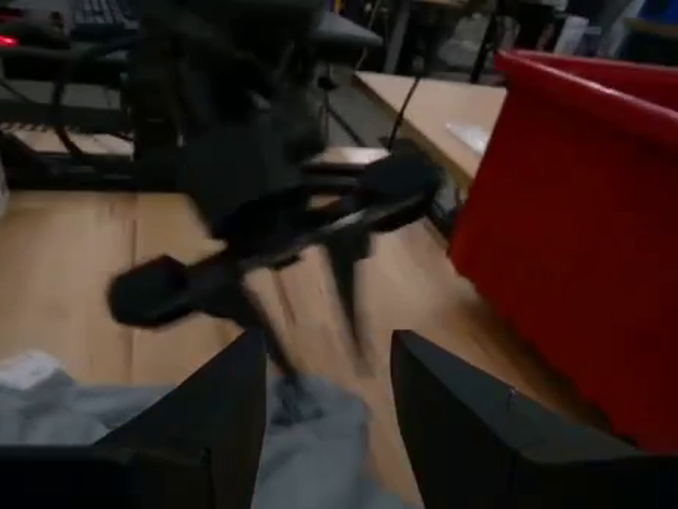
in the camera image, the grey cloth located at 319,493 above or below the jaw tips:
below
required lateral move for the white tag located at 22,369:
left
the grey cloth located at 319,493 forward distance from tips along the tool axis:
0.111 m
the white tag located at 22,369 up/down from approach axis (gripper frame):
down 0.130 m
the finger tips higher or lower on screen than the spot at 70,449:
higher
